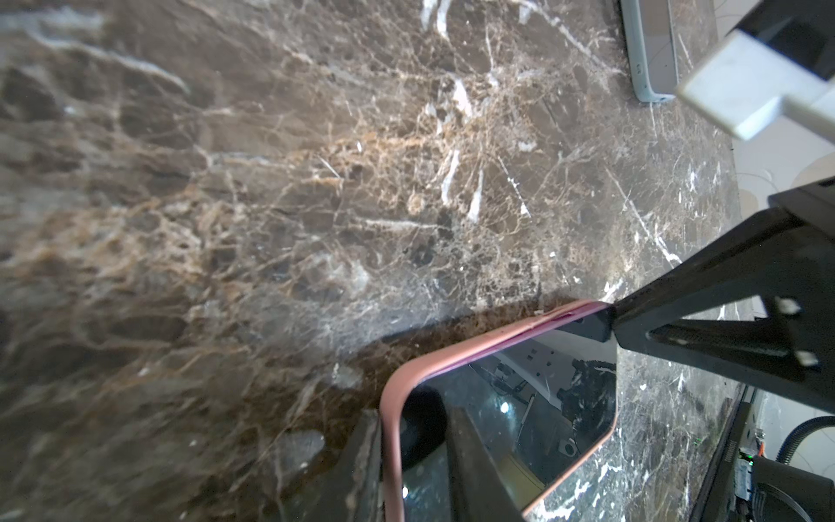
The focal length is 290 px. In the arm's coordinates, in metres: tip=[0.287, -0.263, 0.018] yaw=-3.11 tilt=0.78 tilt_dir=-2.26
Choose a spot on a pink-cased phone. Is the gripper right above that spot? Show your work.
Pink-cased phone: pixel (436, 363)
Where the gripper would land: (411, 430)
Error right in the picture ≈ 0.010 m
Error up in the picture ≈ 0.019 m
Picture right, in the arm's axes = (cos(yaw), sin(yaw)) = (cos(-3.11), sin(-3.11)) = (-1.000, -0.032)
Picture up, in the arm's axes = (-sin(yaw), cos(yaw)) = (0.032, -1.000)
Move = error right × picture right + error up × picture up = 0.010 × (-1.000, -0.032) + 0.019 × (0.032, -1.000) = (-0.009, -0.019) m
Target = tip + move = (0.287, -0.263) + (-0.009, -0.019) = (0.278, -0.282) m
Length of the move = √((-0.009)² + (-0.019)²) = 0.021 m
Lined up (within 0.02 m)? 0.021 ≥ 0.02, so no
